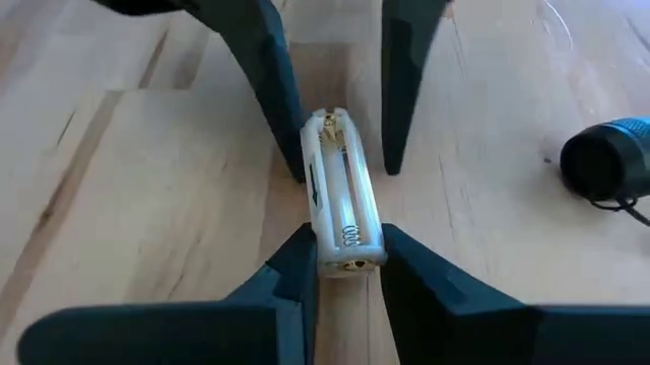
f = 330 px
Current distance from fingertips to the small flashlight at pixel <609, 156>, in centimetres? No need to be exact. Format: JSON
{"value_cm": 9}

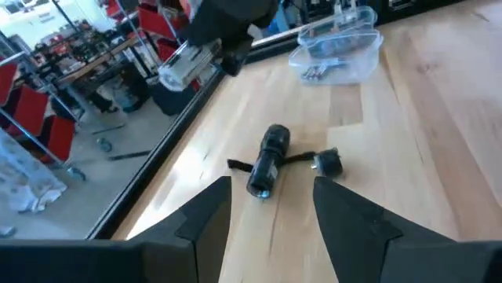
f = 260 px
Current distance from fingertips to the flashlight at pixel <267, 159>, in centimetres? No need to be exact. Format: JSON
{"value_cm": 17}

